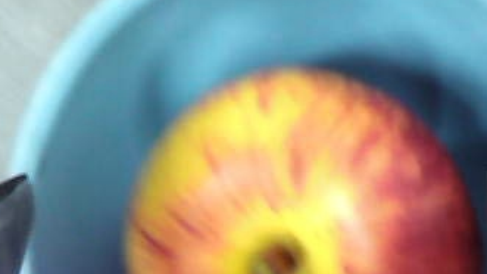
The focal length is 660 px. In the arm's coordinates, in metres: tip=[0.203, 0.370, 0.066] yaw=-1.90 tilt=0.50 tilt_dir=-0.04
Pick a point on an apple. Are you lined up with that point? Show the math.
Apple: pixel (303, 251)
Going straight down, the gripper lands at: (270, 192)
Offset right in the picture ≈ 0.008 m
Offset up in the picture ≈ -0.009 m
Picture right, in the arm's axes = (cos(yaw), sin(yaw)) = (cos(-1.90), sin(-1.90)) = (-0.323, -0.946)
Picture up, in the arm's axes = (-sin(yaw), cos(yaw)) = (0.946, -0.323)
Move = offset right * picture right + offset up * picture up = 0.008 * (-0.323, -0.946) + (-0.009) * (0.946, -0.323) = (-0.011, -0.005) m
Target = tip + move = (0.203, 0.370) + (-0.011, -0.005) = (0.192, 0.365) m
Length of the move = sqrt((-0.011)^2 + (-0.005)^2) = 0.012 m
Lined up (within 0.02 m)? 0.012 < 0.02, so yes
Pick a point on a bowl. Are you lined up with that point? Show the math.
Bowl: pixel (119, 59)
Going straight down, the gripper lands at: (270, 192)
Offset right in the picture ≈ -0.035 m
Offset up in the picture ≈ 0.027 m
Picture right, in the arm's axes = (cos(yaw), sin(yaw)) = (cos(-1.90), sin(-1.90)) = (-0.323, -0.946)
Picture up, in the arm's axes = (-sin(yaw), cos(yaw)) = (0.946, -0.323)
Move = offset right * picture right + offset up * picture up = -0.035 * (-0.323, -0.946) + 0.027 * (0.946, -0.323) = (0.037, 0.024) m
Target = tip + move = (0.203, 0.370) + (0.037, 0.024) = (0.240, 0.394) m
Length of the move = sqrt(0.037^2 + 0.024^2) = 0.044 m
Lined up (within 0.02 m)? 0.044 >= 0.02, so no
